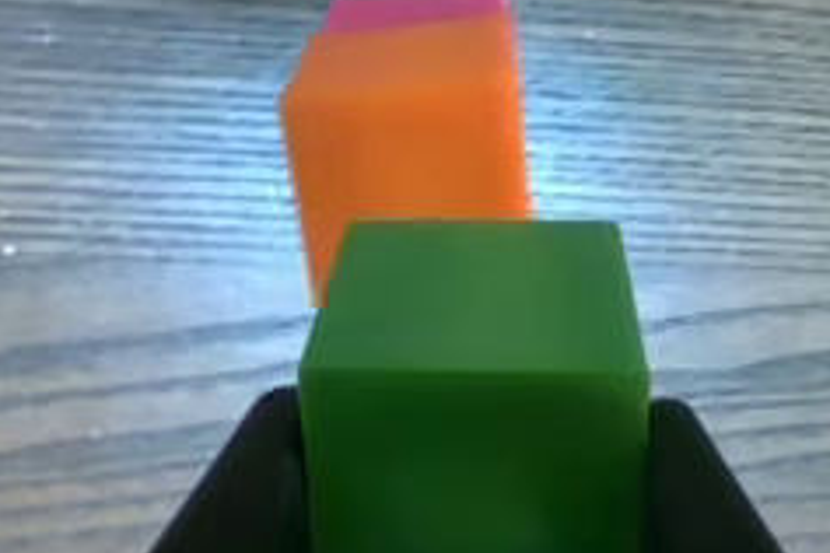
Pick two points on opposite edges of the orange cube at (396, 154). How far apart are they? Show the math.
Physical span ≈ 2.5 cm
Opposite edges: (295, 173), (522, 131)
Span in the image = √((522 − 295)² + (173 − 131)²) = 231 px
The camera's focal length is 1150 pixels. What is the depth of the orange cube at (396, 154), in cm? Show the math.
Depth = focal length × physical span ÷ span in the image = 1150 × 2.5 ÷ 231 = 12.4 cm
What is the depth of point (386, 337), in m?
0.086
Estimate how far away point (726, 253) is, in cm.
21.6
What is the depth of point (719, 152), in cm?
20.9
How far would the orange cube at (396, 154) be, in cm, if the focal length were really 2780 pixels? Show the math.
Depth = focal length × physical span ÷ span in the image = 2780 × 2.5 ÷ 231 = 30.1 cm
